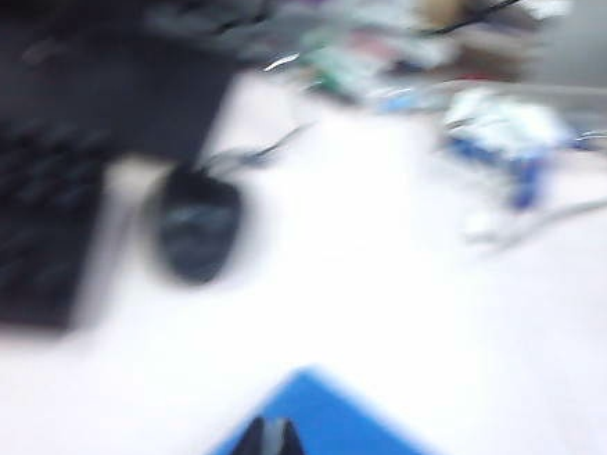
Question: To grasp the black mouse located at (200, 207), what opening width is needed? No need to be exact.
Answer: 5 centimeters

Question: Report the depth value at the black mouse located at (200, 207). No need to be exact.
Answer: 38 centimeters

